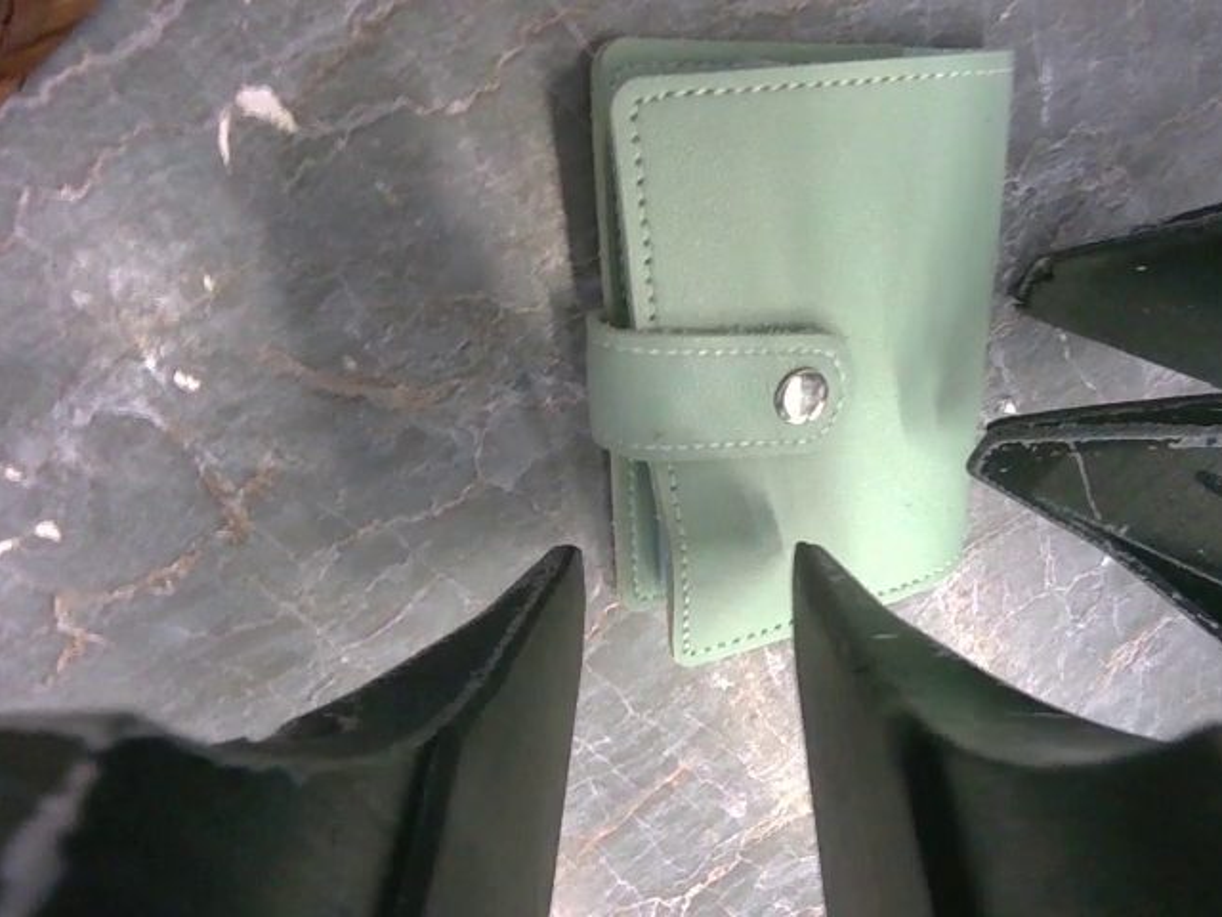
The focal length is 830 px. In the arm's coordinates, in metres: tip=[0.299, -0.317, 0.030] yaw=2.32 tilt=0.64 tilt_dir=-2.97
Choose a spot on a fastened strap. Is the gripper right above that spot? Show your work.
Fastened strap: at (692, 396)
Going straight down, the gripper lands at: (678, 555)
Offset right in the picture ~ 0.000 m
Offset up in the picture ~ 0.033 m
Picture right, in the arm's axes = (cos(yaw), sin(yaw)) = (cos(2.32), sin(2.32)) = (-0.681, 0.732)
Picture up, in the arm's axes = (-sin(yaw), cos(yaw)) = (-0.732, -0.681)
Move = offset right * picture right + offset up * picture up = 0.000 * (-0.681, 0.732) + 0.033 * (-0.732, -0.681) = (-0.024, -0.022) m
Goal = tip + move = (0.299, -0.317) + (-0.024, -0.022) = (0.275, -0.339) m
Distance to move = sqrt((-0.024)**2 + (-0.022)**2) = 0.033 m
Lined up (within 0.02 m)? 0.033 >= 0.02, so no
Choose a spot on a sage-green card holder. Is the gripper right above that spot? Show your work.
Sage-green card holder: at (799, 161)
Going straight down, the gripper lands at: (678, 555)
Offset right in the picture ~ 0.019 m
Offset up in the picture ~ 0.069 m
Picture right, in the arm's axes = (cos(yaw), sin(yaw)) = (cos(2.32), sin(2.32)) = (-0.681, 0.732)
Picture up, in the arm's axes = (-sin(yaw), cos(yaw)) = (-0.732, -0.681)
Move = offset right * picture right + offset up * picture up = 0.019 * (-0.681, 0.732) + 0.069 * (-0.732, -0.681) = (-0.063, -0.033) m
Goal = tip + move = (0.299, -0.317) + (-0.063, -0.033) = (0.236, -0.350) m
Distance to move = sqrt((-0.063)**2 + (-0.033)**2) = 0.071 m
Lined up (within 0.02 m)? 0.071 >= 0.02, so no
